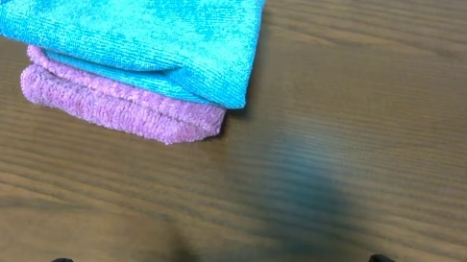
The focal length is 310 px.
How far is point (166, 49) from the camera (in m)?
0.185
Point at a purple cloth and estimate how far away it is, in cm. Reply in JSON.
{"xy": [114, 105], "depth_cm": 21.5}
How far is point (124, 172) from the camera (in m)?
0.212
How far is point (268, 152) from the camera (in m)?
0.217
